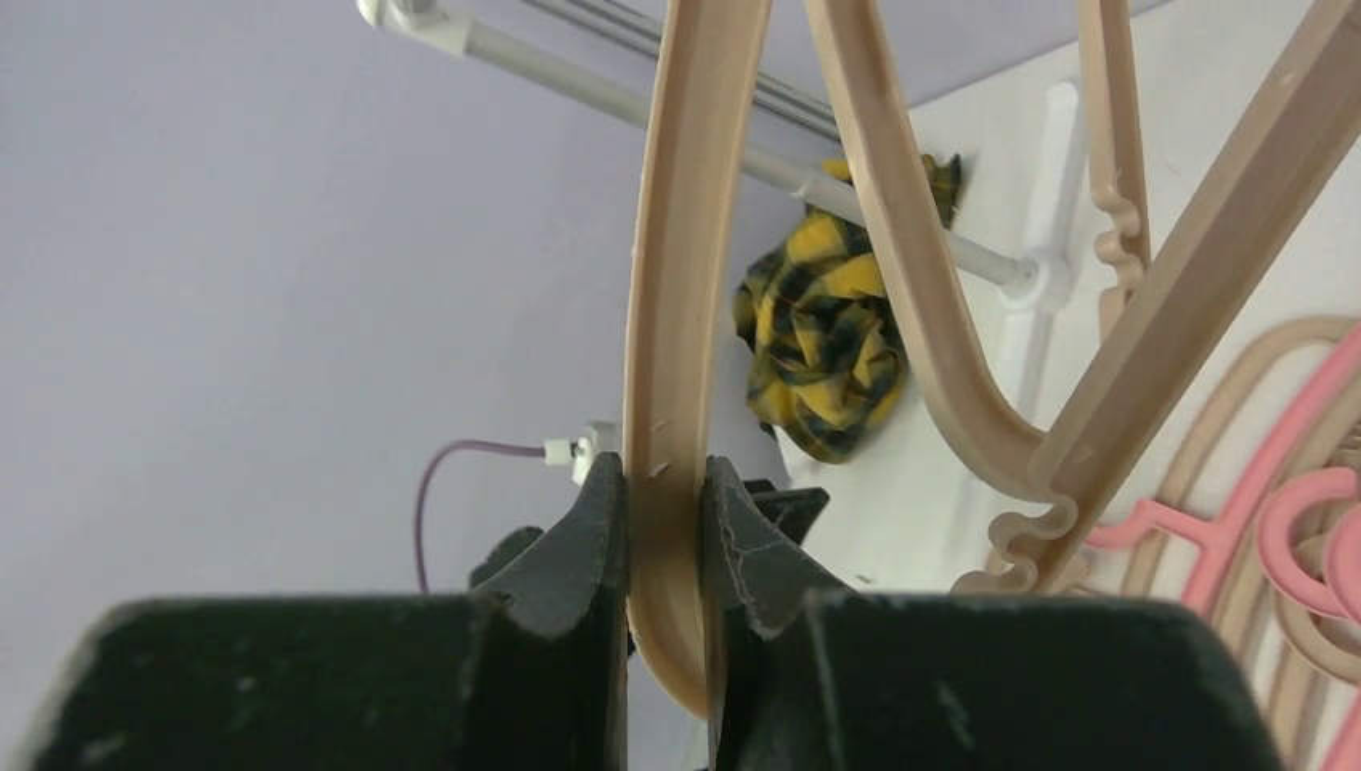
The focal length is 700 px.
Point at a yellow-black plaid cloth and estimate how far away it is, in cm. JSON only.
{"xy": [809, 304], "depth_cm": 73.1}
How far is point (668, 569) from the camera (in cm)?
12.8
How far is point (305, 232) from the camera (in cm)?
73.6
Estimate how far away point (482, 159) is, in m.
0.790
